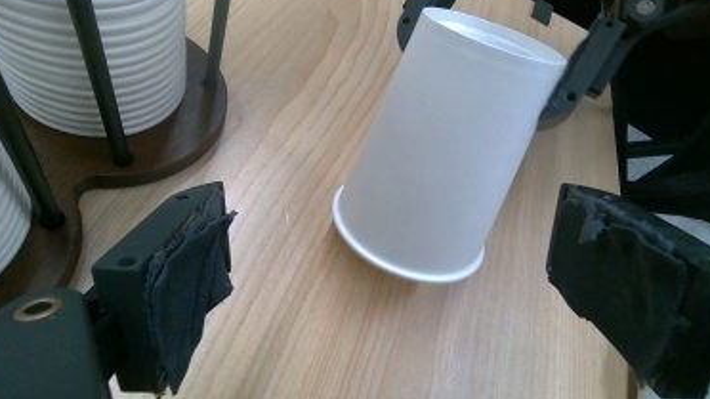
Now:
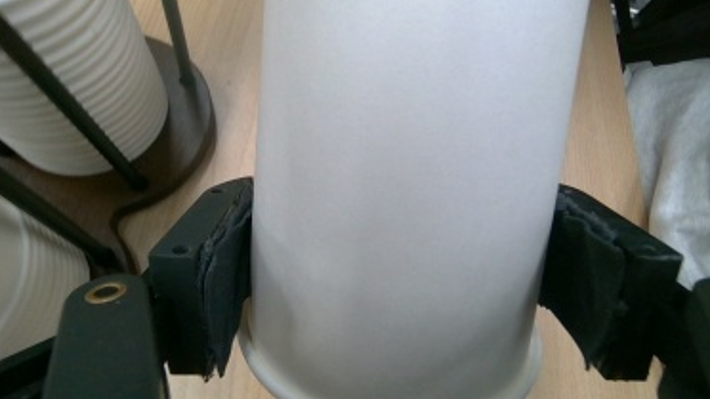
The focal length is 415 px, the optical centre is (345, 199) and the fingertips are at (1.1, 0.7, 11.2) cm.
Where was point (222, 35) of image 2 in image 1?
[256, 61]
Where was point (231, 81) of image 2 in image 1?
[251, 101]
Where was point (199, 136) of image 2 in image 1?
[202, 137]
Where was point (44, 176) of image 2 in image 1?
[27, 118]
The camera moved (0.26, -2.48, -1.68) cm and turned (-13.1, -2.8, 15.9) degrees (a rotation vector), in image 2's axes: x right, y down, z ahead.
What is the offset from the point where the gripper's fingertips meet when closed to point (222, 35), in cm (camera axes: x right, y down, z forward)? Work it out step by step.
Match in image 1: (256, 61)
Lens distortion: small
With the camera's turn undone = (256, 61) rotated by (13.1, 2.8, -15.9) degrees = (218, -20)
Disparity in y = -20 - 35 = -55 px
Pixels from centre = -20 - 199 = -219 px
Depth = (focal length * move down - pixels from centre * move ahead) / disparity = (415 * (-2.48) - (-219) * (-1.68)) / (-55) = (-1029.2 - 367.92) / (-55) = -1397.12 / (-55) = 25.4 cm
Right of the camera = (x - centre x) * depth / focal length = (222 - 345) * 25.4 / 415 = -7.5 cm
Down from the camera = (y - centre y) * depth / focal length = (35 - 199) * 25.4 / 415 = -10.0 cm
From the fingertips = (right, down, depth) - fingertips = (-7.5, -10.0, 25.4) - (1.1, 0.7, 11.2) = (-8.6, -10.7, 14.2) cm
Would the fingertips close on that exact spot? no
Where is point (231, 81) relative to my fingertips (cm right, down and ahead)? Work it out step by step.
Match in image 1: (251, 101)
Lens distortion: small
With the camera's turn undone = (251, 101) rotated by (13.1, 2.8, -15.9) degrees = (227, 26)
Disparity in y = 26 - 81 = -55 px
Pixels from centre = 26 - 199 = -173 px
Depth = (focal length * move down - pixels from centre * move ahead) / disparity = (415 * (-2.48) - (-173) * (-1.68)) / (-55) = (-1029.2 - 290.64) / (-55) = -1319.84 / (-55) = 24.0 cm
Right of the camera = (x - centre x) * depth / focal length = (231 - 345) * 24.0 / 415 = -6.6 cm
Down from the camera = (y - centre y) * depth / focal length = (81 - 199) * 24.0 / 415 = -6.8 cm
From the fingertips = (right, down, depth) - fingertips = (-6.6, -6.8, 24.0) - (1.1, 0.7, 11.2) = (-7.7, -7.5, 12.8) cm
Would the fingertips close on that exact spot? no
